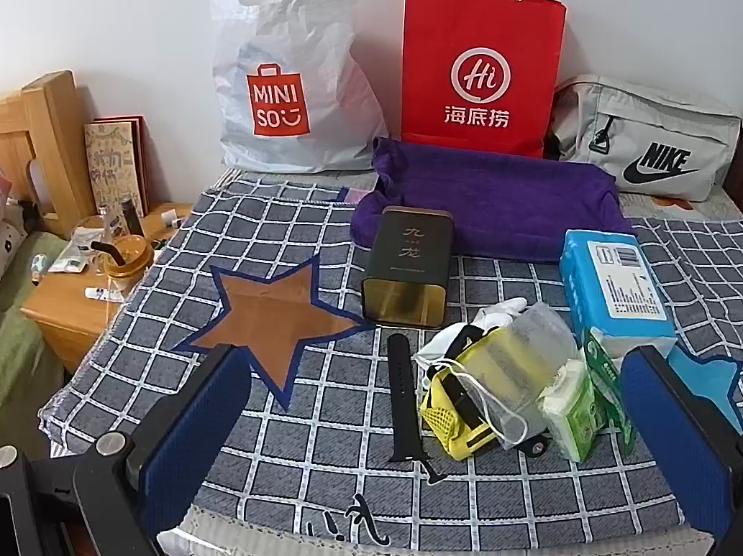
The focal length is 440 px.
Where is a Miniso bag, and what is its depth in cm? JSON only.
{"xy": [298, 104], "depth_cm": 54.4}
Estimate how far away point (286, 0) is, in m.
0.463
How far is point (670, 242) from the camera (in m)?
0.570
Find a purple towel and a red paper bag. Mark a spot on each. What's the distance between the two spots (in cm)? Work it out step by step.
Purple towel: pixel (513, 207), depth ~ 60.7 cm
Red paper bag: pixel (481, 55), depth ~ 59.0 cm
Difference across the image ~ 21.9 cm
Depth difference = 60.7 - 59.0 = 1.7 cm
Straight-line distance = sqrt(difference across the image**2 + depth difference**2) = sqrt(21.9**2 + 1.7**2) = 22.0 cm
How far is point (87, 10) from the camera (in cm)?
60.7
